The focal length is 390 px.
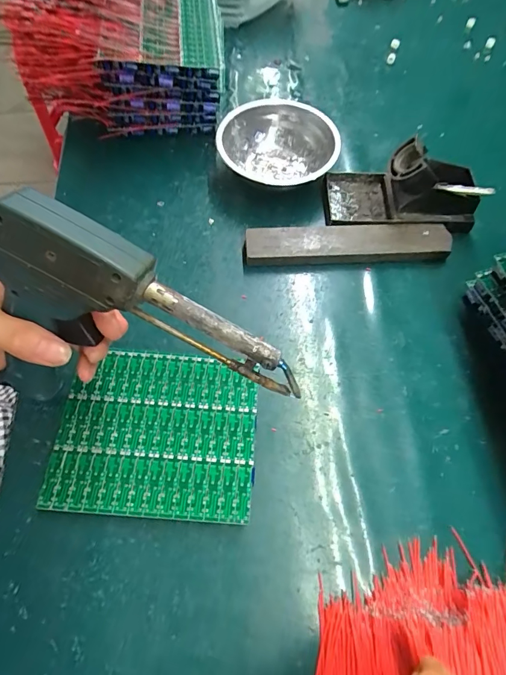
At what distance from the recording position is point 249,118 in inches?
16.95

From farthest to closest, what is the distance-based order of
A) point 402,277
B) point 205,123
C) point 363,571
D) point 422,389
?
point 205,123 > point 402,277 > point 422,389 > point 363,571

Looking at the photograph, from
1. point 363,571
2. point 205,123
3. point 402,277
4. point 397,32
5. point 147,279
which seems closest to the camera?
point 147,279

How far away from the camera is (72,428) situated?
30.0cm

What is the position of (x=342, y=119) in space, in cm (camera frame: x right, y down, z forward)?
(10.7, -26.1, 46.8)

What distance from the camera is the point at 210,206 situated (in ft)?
1.362

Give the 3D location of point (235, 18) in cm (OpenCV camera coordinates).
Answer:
(-2.5, -46.0, 56.4)

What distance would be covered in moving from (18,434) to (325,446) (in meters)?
0.244

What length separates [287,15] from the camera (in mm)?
567

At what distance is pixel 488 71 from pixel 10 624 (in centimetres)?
79.8

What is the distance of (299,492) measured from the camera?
300 mm

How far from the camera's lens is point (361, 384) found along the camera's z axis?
34.0 centimetres

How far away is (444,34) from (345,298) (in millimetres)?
419

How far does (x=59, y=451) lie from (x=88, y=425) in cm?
2.6

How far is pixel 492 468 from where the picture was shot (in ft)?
1.026

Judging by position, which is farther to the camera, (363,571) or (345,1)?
(345,1)

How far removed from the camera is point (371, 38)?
0.561 meters

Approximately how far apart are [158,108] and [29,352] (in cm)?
33.1

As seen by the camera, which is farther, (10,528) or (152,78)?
(152,78)

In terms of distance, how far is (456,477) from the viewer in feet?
1.015

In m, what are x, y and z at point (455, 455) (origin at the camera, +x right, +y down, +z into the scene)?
(0.163, 0.096, 0.316)

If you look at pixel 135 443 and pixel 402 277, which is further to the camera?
pixel 402 277

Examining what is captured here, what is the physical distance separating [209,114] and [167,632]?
0.484m
